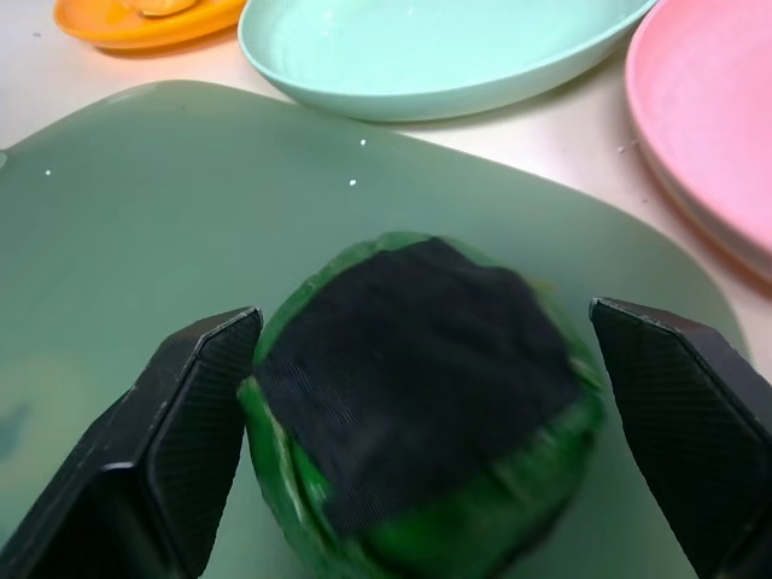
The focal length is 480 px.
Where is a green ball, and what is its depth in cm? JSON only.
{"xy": [421, 399], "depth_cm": 6.9}
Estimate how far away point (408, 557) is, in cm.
6.3
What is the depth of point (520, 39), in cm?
19.8
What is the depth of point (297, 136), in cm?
19.8
